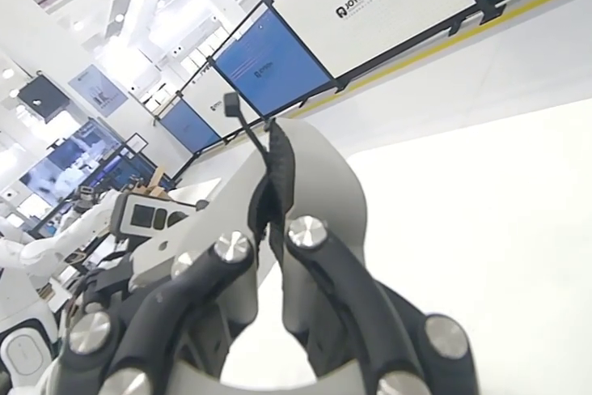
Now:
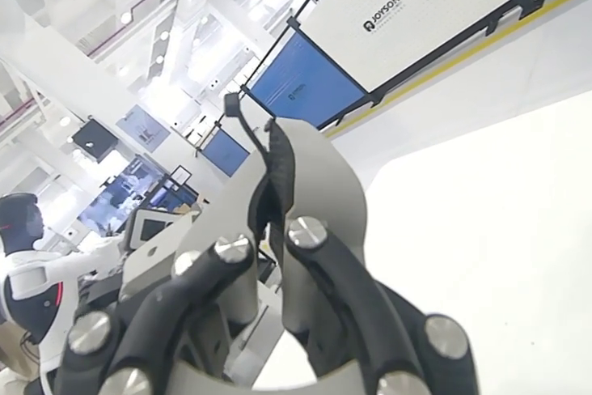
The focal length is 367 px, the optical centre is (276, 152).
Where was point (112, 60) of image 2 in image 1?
[65, 12]
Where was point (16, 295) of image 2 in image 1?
out of view
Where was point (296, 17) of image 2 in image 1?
out of view
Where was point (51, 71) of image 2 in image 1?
out of view
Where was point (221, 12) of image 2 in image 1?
out of view
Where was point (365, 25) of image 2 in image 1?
[338, 11]
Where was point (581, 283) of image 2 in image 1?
[525, 283]
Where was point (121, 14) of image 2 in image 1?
out of view
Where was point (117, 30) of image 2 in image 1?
out of view
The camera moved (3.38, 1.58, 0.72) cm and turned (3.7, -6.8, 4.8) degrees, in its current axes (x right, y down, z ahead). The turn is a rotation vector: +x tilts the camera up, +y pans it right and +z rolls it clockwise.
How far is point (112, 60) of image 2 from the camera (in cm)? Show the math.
Same point in image 1: (65, 12)
Lens distortion: small
With the camera's turn undone = (65, 12) rotated by (-3.7, 6.8, -4.8) degrees = (114, 61)
Parallax in x = 114 - 112 = 2 px, too small to triangulate
Estimated depth ~ 742.0 cm
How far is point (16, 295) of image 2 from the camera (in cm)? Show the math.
Same point in image 1: out of view, so can't triangulate
Estimated depth ~ 144.7 cm
